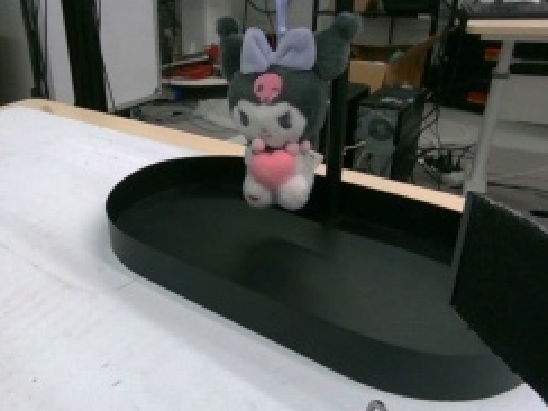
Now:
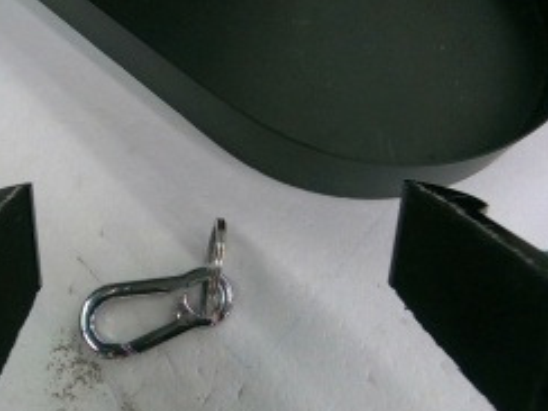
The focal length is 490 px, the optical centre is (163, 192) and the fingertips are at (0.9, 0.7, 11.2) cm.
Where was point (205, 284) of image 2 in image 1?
out of view
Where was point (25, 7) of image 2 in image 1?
[182, 305]
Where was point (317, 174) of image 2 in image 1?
[421, 381]
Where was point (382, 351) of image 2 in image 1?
out of view
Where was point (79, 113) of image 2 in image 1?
[238, 362]
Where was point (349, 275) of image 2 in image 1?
out of view
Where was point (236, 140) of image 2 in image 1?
[356, 365]
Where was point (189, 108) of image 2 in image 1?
[317, 349]
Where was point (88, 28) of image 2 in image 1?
[234, 308]
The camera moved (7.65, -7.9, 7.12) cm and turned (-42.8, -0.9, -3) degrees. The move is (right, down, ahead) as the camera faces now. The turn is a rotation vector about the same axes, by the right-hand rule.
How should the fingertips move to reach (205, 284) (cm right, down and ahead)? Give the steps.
Match in image 1: out of view, so can't triangulate
Depth by eye ≈ 15.6 cm
Right of the camera = (x − centre x) × depth / focal length = (205 − 163) × 15.6 / 490 = 1.3 cm
Down from the camera = (y − centre y) × depth / focal length = (284 − 192) × 15.6 / 490 = 2.9 cm
Offset = (right, down, depth) − fingertips = (1.3, 2.9, 15.6) − (0.9, 0.7, 11.2) = (0.4, 2.2, 4.4) cm
Between the fingers? no
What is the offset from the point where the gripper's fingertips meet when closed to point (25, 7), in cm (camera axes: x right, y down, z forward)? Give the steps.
Match in image 1: (182, 305)
Lens distortion: small
Corrected for the turn = (182, 305) rotated by (42.8, 0.9, 3) degrees = (197, -87)
Disparity in x = 197 − 25 = 172 px
Pixels from centre = 197 − 163 = 34 px
Depth = (focal length × move right − pixels from centre × move ahead) / disparity = (490 × 7.65 − 34 × 7.12) / 172 = (3748.5 − 242.08) / 172 = 3506.42 / 172 = 20.4 cm
Right of the camera = (x − centre x) × depth / focal length = (25 − 163) × 20.4 / 490 = -5.7 cm
Down from the camera = (y − centre y) × depth / focal length = (7 − 192) × 20.4 / 490 = -7.7 cm
Offset = (right, down, depth) − fingertips = (-5.7, -7.7, 20.4) − (0.9, 0.7, 11.2) = (-6.6, -8.4, 9.2) cm
Between the fingers? no
